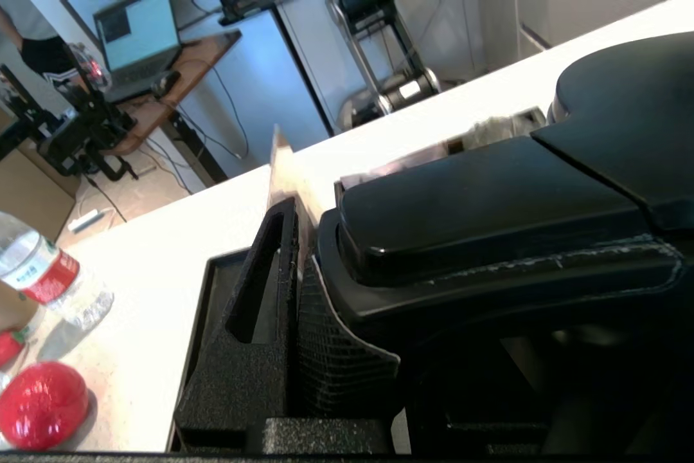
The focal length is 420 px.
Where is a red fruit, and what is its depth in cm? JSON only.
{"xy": [42, 400], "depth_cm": 38.5}
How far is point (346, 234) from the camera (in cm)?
7.4
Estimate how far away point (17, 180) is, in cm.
249.6
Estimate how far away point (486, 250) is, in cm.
6.4
